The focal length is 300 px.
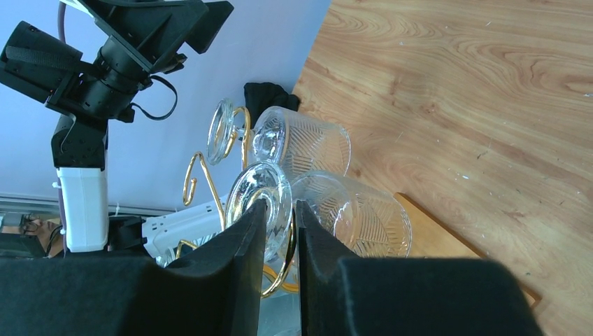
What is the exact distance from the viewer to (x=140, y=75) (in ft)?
1.172

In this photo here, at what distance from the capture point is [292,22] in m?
0.781

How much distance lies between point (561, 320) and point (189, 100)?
78.5 centimetres

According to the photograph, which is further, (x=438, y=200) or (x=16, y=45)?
(x=438, y=200)

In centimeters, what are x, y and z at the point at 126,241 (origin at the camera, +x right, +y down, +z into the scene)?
(-30.3, 13.7, 54.2)

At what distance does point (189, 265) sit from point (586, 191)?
405 millimetres

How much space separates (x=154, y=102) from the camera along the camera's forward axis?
2.422ft

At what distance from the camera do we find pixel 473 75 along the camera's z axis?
422mm

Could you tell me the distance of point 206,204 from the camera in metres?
0.596

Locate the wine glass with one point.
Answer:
(262,183)

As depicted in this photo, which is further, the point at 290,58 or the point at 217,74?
the point at 290,58

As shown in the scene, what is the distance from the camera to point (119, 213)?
2.735ft

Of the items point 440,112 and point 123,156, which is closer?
point 440,112

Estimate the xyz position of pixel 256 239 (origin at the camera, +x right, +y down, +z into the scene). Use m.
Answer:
(-0.013, 0.025, 0.101)

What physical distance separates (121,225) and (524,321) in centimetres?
63.5

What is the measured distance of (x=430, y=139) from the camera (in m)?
0.460

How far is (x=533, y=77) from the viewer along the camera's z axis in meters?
0.362

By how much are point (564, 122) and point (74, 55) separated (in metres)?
0.554
